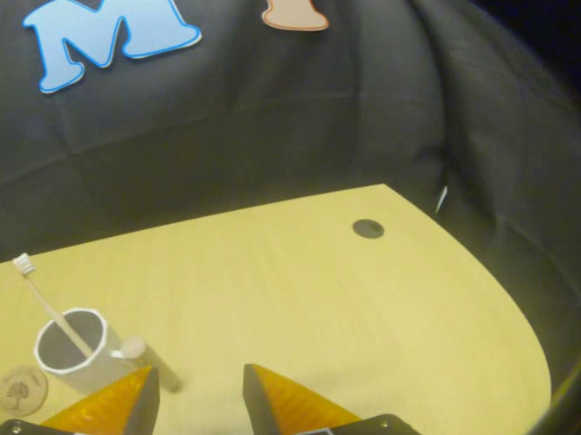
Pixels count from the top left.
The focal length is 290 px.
> Which is further into the scene, pixel (147,214) or pixel (230,66)?
Pixel (147,214).
> Range to pixel (345,266)?
15.9 inches.
> Give me the depth of pixel (283,234).
18.8 inches.
